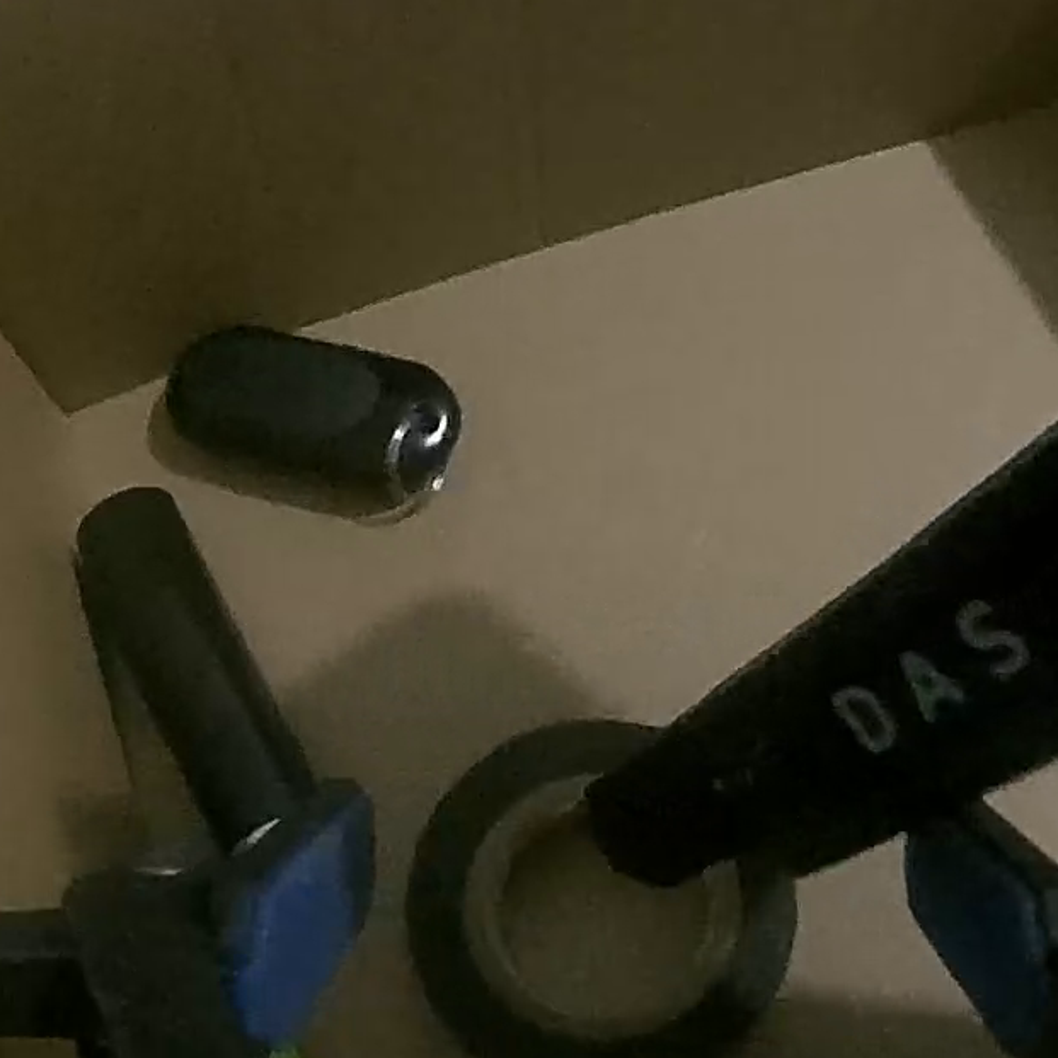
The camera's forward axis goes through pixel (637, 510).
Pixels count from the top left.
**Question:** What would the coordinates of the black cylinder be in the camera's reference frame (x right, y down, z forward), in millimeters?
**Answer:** (-86, 28, 222)

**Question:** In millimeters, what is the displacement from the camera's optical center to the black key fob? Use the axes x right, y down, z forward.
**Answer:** (-69, -22, 254)

